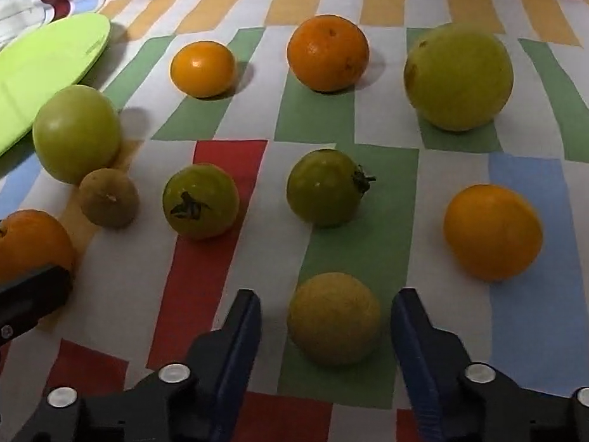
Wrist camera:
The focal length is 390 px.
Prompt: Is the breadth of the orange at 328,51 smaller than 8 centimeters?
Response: yes

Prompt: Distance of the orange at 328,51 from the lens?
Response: From the lens, the orange at 328,51 is about 18 centimeters away.

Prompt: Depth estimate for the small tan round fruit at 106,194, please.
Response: The camera depth at the small tan round fruit at 106,194 is 14 centimeters.

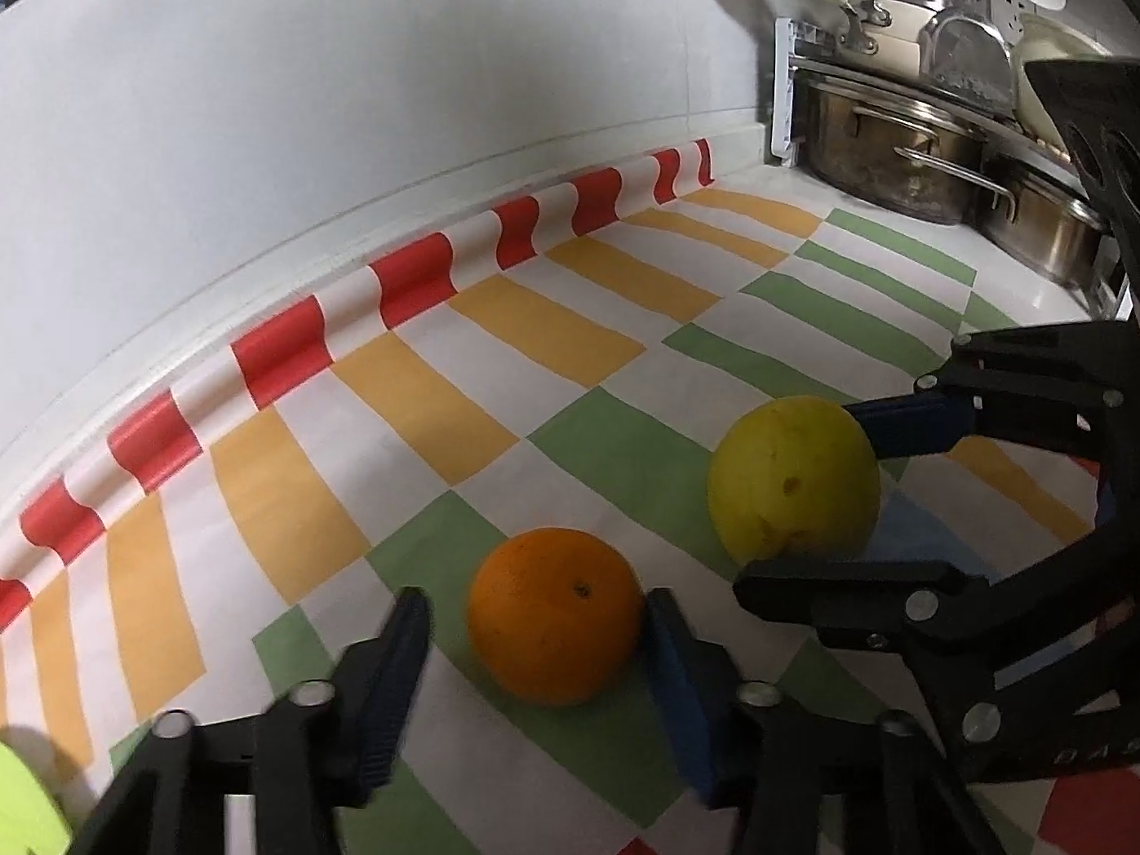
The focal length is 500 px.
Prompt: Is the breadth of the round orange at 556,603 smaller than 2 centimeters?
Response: no

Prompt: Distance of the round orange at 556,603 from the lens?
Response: From the lens, the round orange at 556,603 is about 10 centimeters away.

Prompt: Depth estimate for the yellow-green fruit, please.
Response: The camera depth at the yellow-green fruit is 10 centimeters.

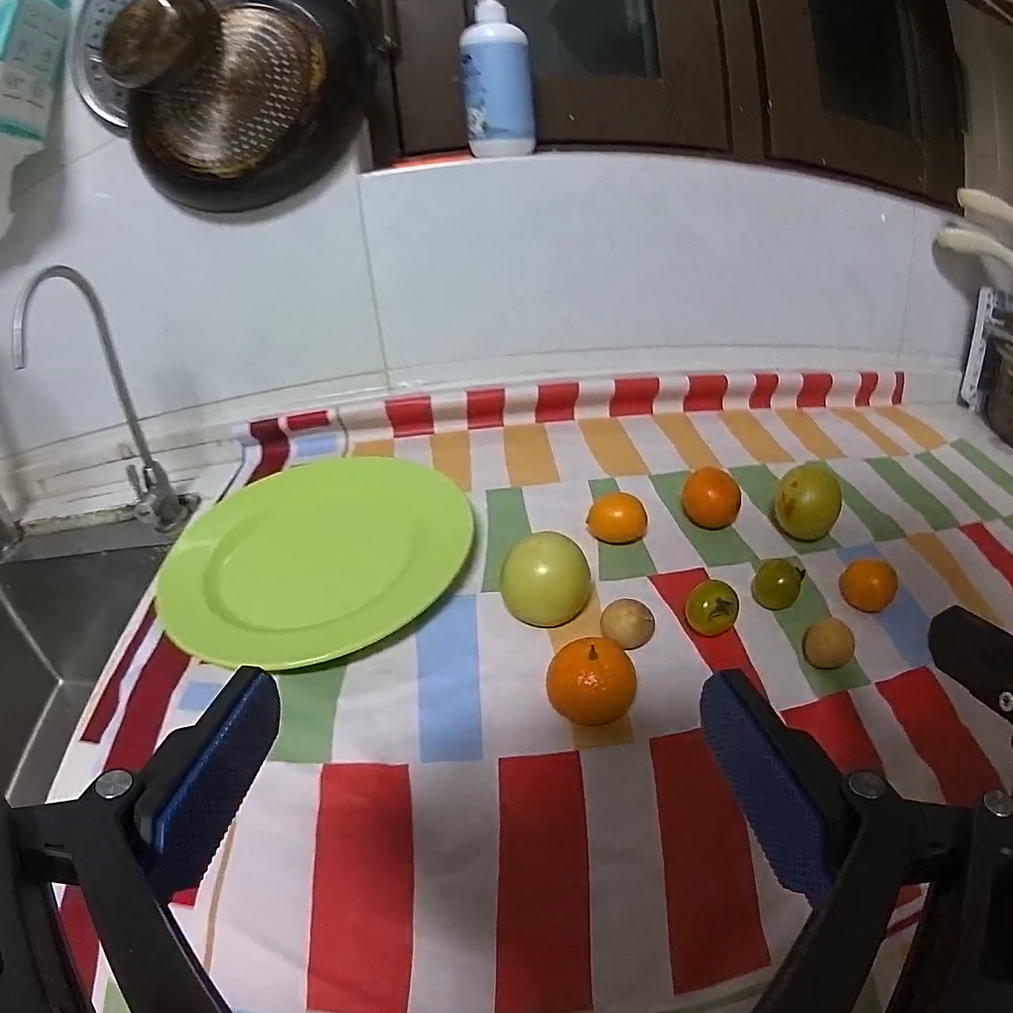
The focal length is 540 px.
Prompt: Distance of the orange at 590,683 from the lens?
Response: From the lens, the orange at 590,683 is about 22 centimeters away.

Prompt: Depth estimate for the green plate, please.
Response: The camera depth at the green plate is 35 centimeters.

